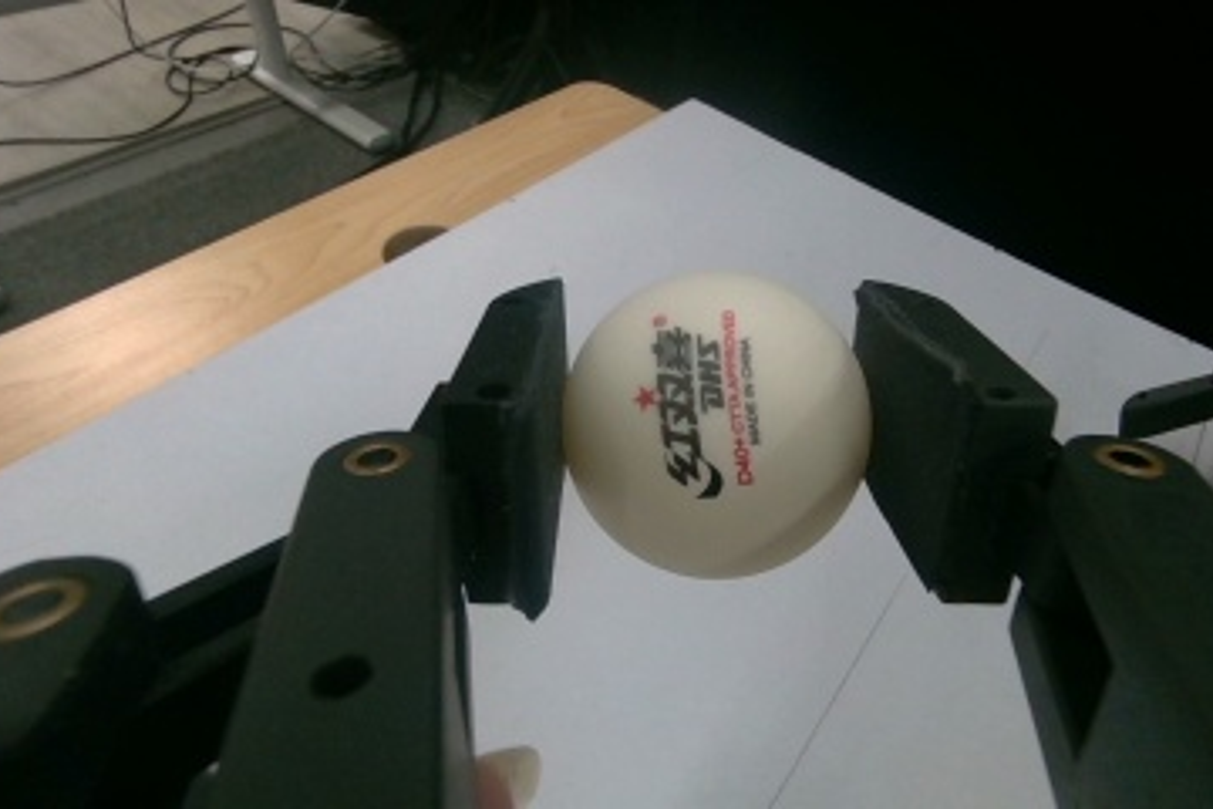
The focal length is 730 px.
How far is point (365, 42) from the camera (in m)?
2.002
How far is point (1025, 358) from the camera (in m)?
0.412
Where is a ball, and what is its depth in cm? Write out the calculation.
Position in the image: (716, 426)
Endpoints: (567, 426), (867, 426)
Apparent size = 867 - 567 = 300 px
True size ~ 4.3 cm
Distance from the camera = focal length * true size / apparent size = 730 * 4.3 / 300 = 10.5 cm
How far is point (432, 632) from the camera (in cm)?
5.6
